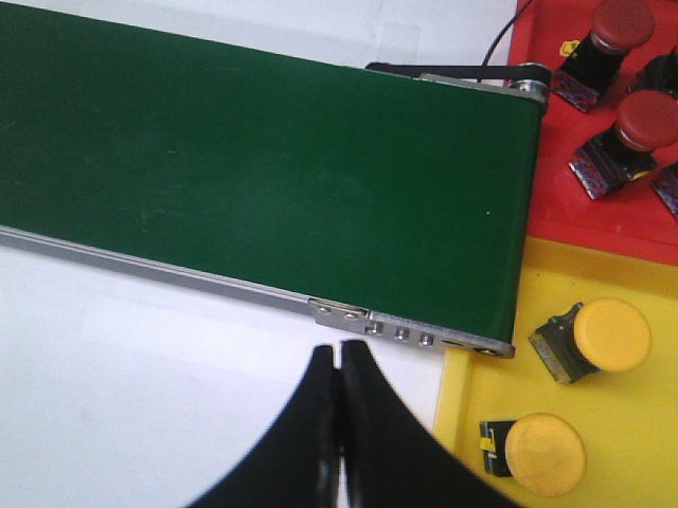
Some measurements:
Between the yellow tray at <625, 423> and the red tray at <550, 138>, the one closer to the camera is the yellow tray.
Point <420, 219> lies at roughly 11.8 inches from the camera.
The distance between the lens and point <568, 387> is 13.1 inches.
